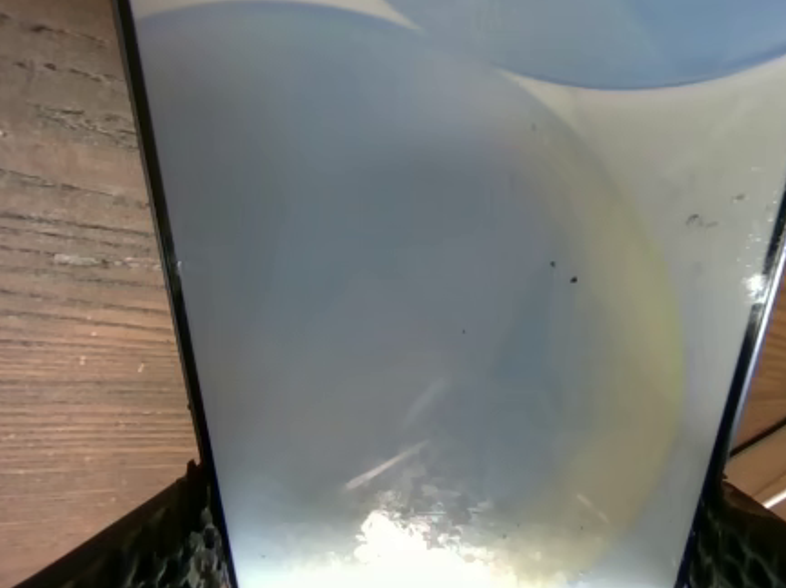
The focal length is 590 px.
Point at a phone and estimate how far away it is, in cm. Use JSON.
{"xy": [480, 160], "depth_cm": 6.9}
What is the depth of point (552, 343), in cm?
7.7
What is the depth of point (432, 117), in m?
0.067
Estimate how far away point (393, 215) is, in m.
0.071
